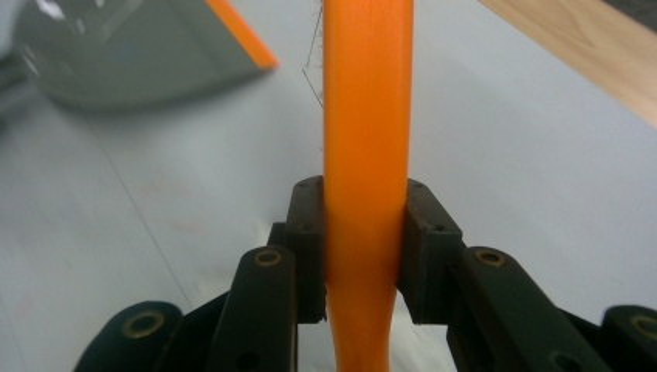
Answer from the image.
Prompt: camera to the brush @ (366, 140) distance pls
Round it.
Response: 8 cm

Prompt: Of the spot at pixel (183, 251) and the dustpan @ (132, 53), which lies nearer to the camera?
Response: the spot at pixel (183, 251)

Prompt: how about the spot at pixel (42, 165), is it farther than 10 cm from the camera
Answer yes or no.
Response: yes

